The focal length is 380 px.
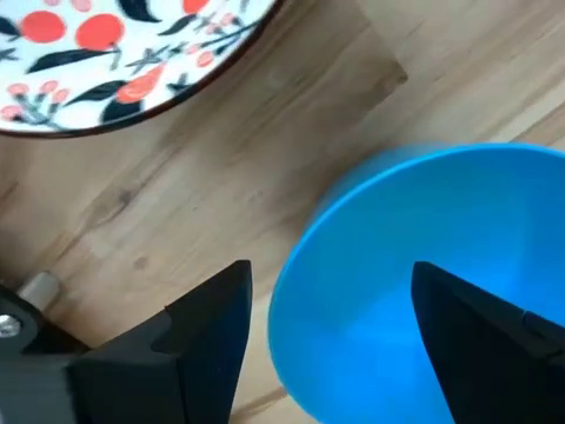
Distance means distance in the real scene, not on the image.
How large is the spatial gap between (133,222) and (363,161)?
0.321 ft

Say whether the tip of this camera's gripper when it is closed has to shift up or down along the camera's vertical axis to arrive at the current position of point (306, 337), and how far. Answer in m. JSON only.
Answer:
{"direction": "down", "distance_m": 0.031}

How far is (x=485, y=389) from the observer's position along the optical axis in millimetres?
70

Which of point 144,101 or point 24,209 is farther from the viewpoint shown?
point 24,209

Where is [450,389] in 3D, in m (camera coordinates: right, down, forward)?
(0.038, 0.040, 0.082)

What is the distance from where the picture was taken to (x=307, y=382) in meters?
0.148

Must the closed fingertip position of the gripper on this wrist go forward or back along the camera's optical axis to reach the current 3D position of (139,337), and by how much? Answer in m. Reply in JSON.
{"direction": "back", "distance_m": 0.045}

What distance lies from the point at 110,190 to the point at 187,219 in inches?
1.26

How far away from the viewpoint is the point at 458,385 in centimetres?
7.9

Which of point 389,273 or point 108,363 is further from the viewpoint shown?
point 389,273

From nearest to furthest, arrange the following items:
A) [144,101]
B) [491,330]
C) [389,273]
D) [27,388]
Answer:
[27,388] < [491,330] < [144,101] < [389,273]

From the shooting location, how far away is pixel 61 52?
0.354 feet

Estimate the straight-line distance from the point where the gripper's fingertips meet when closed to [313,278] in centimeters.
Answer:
5.3

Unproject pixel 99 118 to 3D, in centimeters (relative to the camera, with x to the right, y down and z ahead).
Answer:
(-4.2, -2.1, 8.9)

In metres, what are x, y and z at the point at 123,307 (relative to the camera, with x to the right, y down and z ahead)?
(-0.073, 0.044, 0.178)

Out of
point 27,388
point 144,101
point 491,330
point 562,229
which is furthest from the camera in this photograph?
point 562,229

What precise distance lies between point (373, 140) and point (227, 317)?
0.335 feet

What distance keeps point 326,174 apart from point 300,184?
11 mm

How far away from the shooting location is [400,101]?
0.148 meters

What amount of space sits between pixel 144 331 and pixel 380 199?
11.3cm

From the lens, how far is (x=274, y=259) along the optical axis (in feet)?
0.574

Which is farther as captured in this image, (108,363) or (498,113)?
(498,113)

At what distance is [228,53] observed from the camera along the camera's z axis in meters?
0.085

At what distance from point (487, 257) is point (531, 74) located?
0.252 ft

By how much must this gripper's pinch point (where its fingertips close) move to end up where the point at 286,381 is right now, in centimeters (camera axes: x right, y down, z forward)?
(-1.5, 4.0, 2.7)

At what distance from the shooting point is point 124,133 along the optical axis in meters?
0.147

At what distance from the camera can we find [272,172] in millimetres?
155
